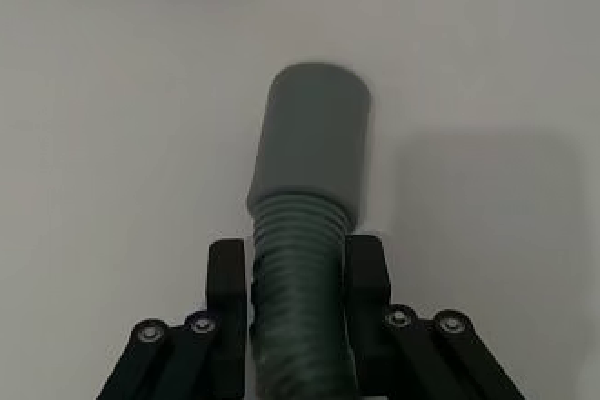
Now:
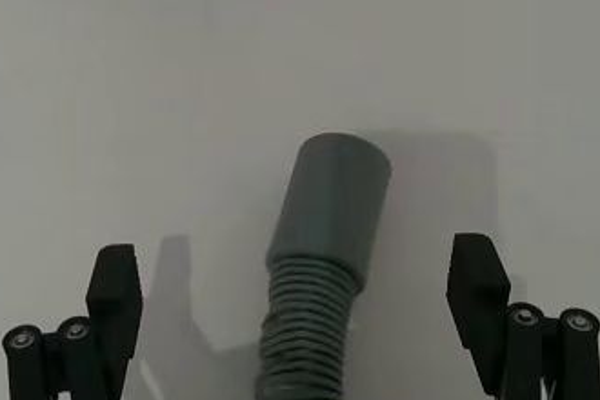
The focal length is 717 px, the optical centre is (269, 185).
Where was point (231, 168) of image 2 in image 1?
[216, 117]
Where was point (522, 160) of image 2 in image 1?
[536, 31]
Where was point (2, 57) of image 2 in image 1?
out of view
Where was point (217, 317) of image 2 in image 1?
hidden
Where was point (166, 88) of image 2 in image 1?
[136, 55]
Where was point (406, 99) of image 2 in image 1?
[392, 1]
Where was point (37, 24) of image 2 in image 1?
out of view
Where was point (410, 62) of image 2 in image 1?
out of view
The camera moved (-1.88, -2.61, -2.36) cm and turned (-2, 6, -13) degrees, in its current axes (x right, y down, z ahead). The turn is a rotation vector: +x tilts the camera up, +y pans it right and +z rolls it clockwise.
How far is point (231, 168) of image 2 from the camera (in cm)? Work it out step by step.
Same point in image 1: (216, 117)
Lens distortion: small
Corrected for the turn = (216, 117) rotated by (2, -6, 13) degrees = (160, 72)
Disparity in y = 72 − 168 = -96 px
Pixels from centre = 72 − 185 = -113 px
Depth = (focal length × move down − pixels from centre × move ahead) / disparity = (717 × (-2.61) − (-113) × (-2.36)) / (-96) = (-1871.37 − 266.68) / (-96) = -2138.05 / (-96) = 22.3 cm
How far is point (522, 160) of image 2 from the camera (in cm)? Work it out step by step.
Same point in image 1: (536, 31)
Lens distortion: small
Corrected for the turn = (536, 31) rotated by (2, -6, 13) degrees = (485, 65)
Disparity in y = 65 − 160 = -95 px
Pixels from centre = 65 − 185 = -120 px
Depth = (focal length × move down − pixels from centre × move ahead) / disparity = (717 × (-2.61) − (-120) × (-2.36)) / (-95) = (-1871.37 − 283.2) / (-95) = -2154.57 / (-95) = 22.7 cm
